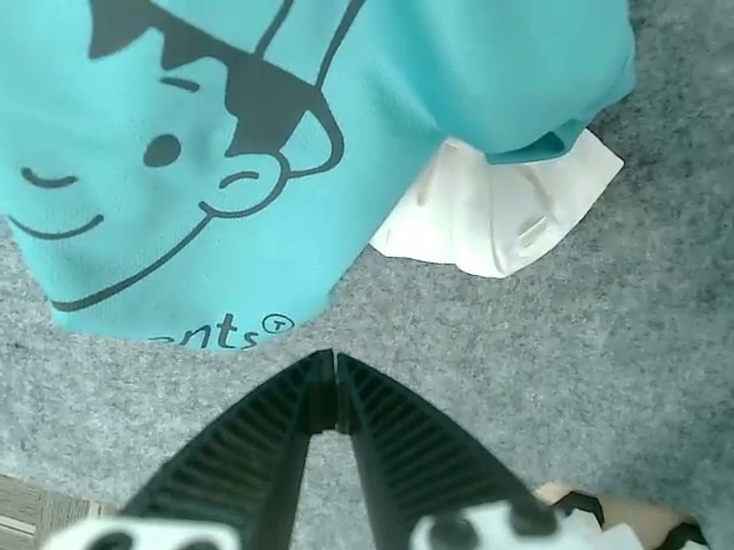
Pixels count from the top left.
In the depth comparison of the spot at (132, 344) and the spot at (720, 107), the closer one is the spot at (720, 107).
Judging by eye, the spot at (540, 80) is 0.119 m from the camera.
Judging by eye, the spot at (531, 283) is 0.228 m from the camera.
